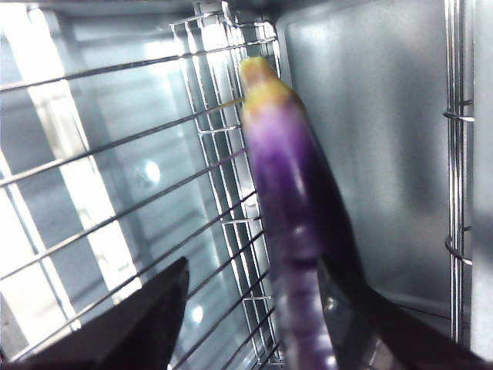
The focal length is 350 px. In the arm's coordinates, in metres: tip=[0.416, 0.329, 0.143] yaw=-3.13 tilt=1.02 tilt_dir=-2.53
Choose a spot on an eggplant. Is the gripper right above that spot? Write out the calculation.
Eggplant: pixel (289, 193)
Where the gripper would land: (86, 252)
Error right in the picture ≈ 0.012 m
Error up in the picture ≈ 0.028 m
Picture right, in the arm's axes = (cos(yaw), sin(yaw)) = (cos(-3.13), sin(-3.13)) = (-1.000, -0.012)
Picture up, in the arm's axes = (-sin(yaw), cos(yaw)) = (0.012, -1.000)
Move = error right · picture right + error up · picture up = 0.012 · (-1.000, -0.012) + 0.028 · (0.012, -1.000) = (-0.012, -0.028) m
Target = tip + move = (0.416, 0.329) + (-0.012, -0.028) = (0.404, 0.301) m
Distance to move = √((-0.012)² + (-0.028)²) = 0.030 m
Lined up (within 0.02 m)? 0.030 ≥ 0.02, so no
